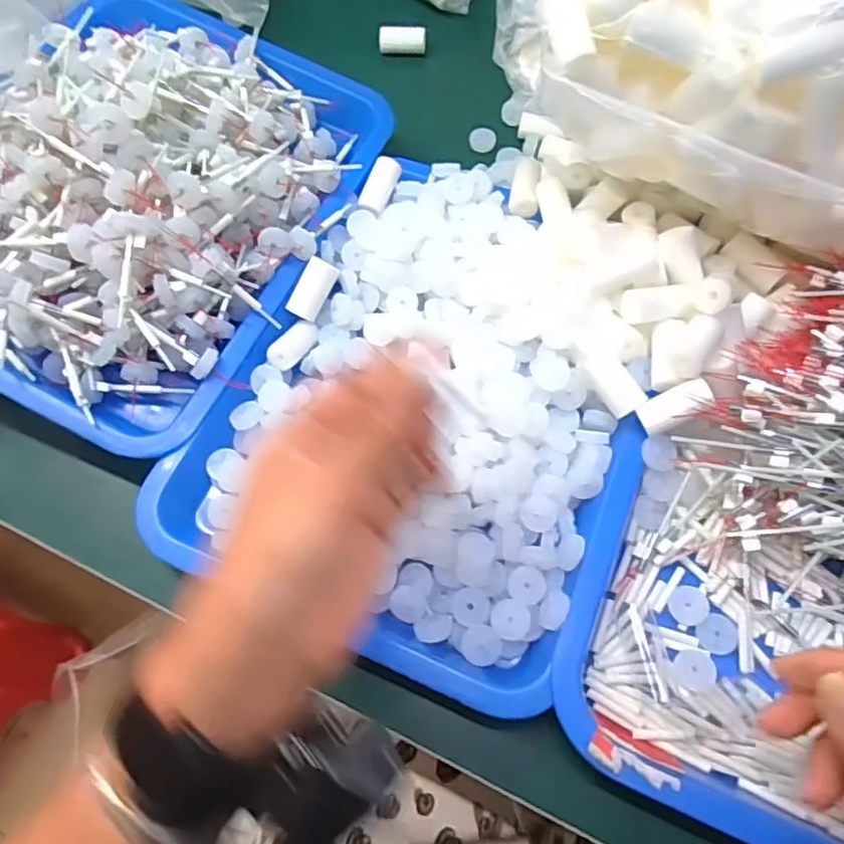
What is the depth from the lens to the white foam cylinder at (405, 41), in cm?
54.9
